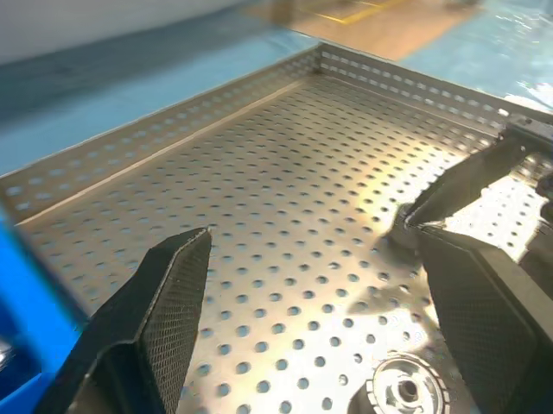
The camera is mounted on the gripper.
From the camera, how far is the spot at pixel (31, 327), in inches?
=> Somewhere near 5.7in.
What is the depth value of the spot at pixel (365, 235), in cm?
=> The camera is 26.2cm from the spot at pixel (365, 235).
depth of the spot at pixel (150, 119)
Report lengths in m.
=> About 0.304m from the camera.
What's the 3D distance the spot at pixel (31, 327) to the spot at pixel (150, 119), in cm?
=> Looks like 20.6cm.
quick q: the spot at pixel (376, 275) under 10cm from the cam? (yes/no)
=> No
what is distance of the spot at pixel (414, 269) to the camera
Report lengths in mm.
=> 241mm, roughly.
